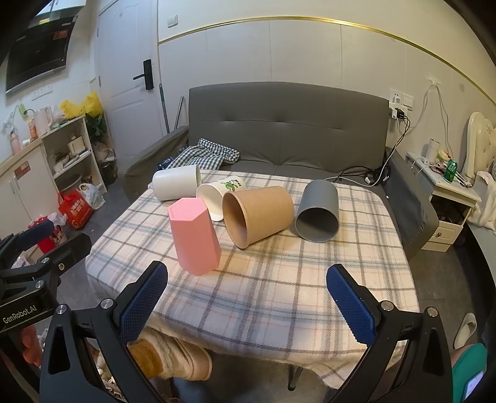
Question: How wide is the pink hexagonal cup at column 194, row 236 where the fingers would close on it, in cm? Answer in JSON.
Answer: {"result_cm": 5.5}

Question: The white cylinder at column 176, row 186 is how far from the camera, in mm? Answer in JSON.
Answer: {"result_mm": 378}

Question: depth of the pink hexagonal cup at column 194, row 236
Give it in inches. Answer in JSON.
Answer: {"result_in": 8.7}

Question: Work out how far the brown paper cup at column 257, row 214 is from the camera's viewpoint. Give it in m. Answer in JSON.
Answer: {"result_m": 0.254}

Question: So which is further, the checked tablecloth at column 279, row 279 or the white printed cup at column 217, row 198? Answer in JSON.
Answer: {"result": "white printed cup"}

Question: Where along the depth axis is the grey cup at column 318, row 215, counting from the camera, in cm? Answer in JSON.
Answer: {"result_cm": 34.1}

